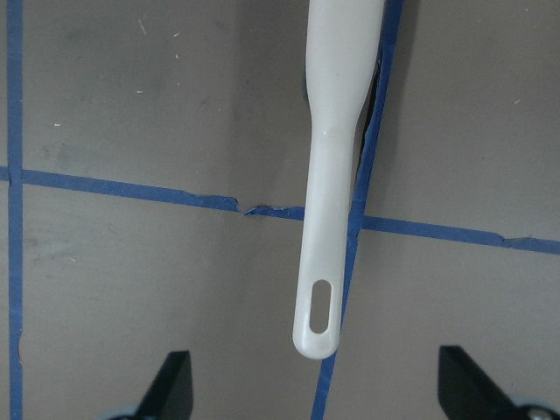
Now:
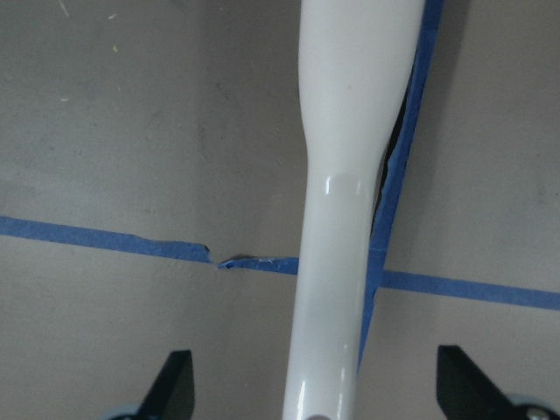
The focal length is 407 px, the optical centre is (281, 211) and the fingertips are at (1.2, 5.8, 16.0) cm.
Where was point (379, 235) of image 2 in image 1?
[360, 189]
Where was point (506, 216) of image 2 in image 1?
[449, 174]
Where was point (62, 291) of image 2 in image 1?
[127, 235]
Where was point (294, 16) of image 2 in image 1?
[300, 35]
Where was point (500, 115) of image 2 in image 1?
[440, 102]
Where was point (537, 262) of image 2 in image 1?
[474, 209]
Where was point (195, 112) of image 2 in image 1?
[230, 100]
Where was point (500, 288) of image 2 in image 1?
[448, 228]
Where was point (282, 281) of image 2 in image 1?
[290, 225]
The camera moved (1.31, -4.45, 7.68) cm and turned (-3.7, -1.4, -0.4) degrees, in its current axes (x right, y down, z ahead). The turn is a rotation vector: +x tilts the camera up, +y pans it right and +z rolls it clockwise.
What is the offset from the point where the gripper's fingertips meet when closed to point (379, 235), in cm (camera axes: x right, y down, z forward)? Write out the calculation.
In image 1: (360, 189)
Lens distortion: small
Corrected for the turn = (360, 189) rotated by (3.7, 1.4, 0.4) degrees = (371, 163)
Shift in y = 163 − 235 = -72 px
Pixels from centre = 163 − 211 = -48 px
Depth = (focal length × move down − pixels from centre × move ahead) ÷ shift = (407 × (-4.45) − (-48) × 7.68) ÷ (-72) = (-1811.15 − (-368.64)) ÷ (-72) = -1442.51 ÷ (-72) = 20.0 cm
Right of the camera = (x − centre x) × depth ÷ focal length = (379 − 281) × 20.0 ÷ 407 = 4.8 cm
Down from the camera = (y − centre y) × depth ÷ focal length = (235 − 211) × 20.0 ÷ 407 = 1.2 cm
Offset = (right, down, depth) − fingertips = (4.8, 1.2, 20.0) − (1.2, 5.8, 16.0) = (3.6, -4.6, 4.0) cm
Would the fingertips close on that exact spot? no
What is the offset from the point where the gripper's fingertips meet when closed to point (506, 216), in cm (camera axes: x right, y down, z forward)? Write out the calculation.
In image 1: (449, 174)
Lens distortion: small
Corrected for the turn = (449, 174) rotated by (3.7, 1.4, 0.4) degrees = (463, 148)
Shift in y = 148 − 216 = -68 px
Pixels from centre = 148 − 211 = -63 px
Depth = (focal length × move down − pixels from centre × move ahead) ÷ shift = (407 × (-4.45) − (-63) × 7.68) ÷ (-68) = (-1811.15 − (-483.84)) ÷ (-68) = -1327.31 ÷ (-68) = 19.5 cm
Right of the camera = (x − centre x) × depth ÷ focal length = (506 − 281) × 19.5 ÷ 407 = 10.8 cm
Down from the camera = (y − centre y) × depth ÷ focal length = (216 − 211) × 19.5 ÷ 407 = 0.2 cm
Offset = (right, down, depth) − fingertips = (10.8, 0.2, 19.5) − (1.2, 5.8, 16.0) = (9.6, -5.6, 3.5) cm
Would the fingertips close on that exact spot? no
